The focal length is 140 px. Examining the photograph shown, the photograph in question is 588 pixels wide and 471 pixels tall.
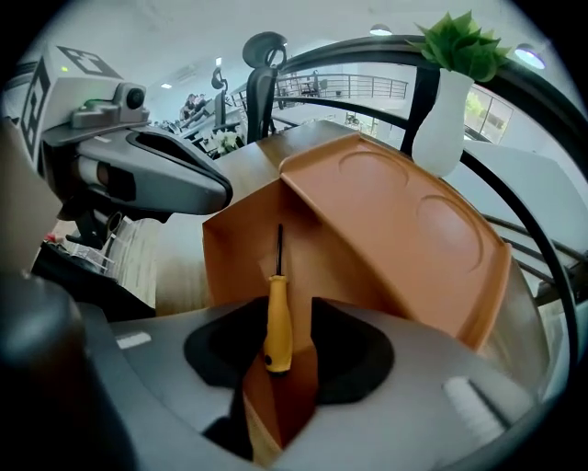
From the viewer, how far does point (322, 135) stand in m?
0.365

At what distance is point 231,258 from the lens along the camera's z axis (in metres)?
0.182

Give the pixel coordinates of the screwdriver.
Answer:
[277,325]

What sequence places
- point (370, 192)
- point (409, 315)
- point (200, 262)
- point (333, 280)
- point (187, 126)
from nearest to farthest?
point (409, 315) → point (370, 192) → point (333, 280) → point (200, 262) → point (187, 126)

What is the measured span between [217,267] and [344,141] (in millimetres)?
236

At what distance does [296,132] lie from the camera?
41.2 cm

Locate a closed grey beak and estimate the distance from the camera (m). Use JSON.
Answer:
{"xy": [175, 179], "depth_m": 0.061}

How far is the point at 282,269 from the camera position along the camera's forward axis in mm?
165

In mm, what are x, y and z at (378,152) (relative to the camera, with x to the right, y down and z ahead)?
(117, -107, 155)

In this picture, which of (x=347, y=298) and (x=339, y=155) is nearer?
(x=347, y=298)

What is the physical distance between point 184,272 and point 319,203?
0.785ft

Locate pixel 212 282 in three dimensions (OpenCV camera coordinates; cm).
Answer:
(-7.8, 5.1, 12.4)

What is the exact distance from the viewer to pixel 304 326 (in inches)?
5.02

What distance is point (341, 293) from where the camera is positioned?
13.7cm

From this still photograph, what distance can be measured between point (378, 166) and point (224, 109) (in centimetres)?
136.9

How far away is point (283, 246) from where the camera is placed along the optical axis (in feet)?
0.588

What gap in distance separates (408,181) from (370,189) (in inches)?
1.96

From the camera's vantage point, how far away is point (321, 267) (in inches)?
6.17

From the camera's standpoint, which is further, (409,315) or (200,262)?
(200,262)
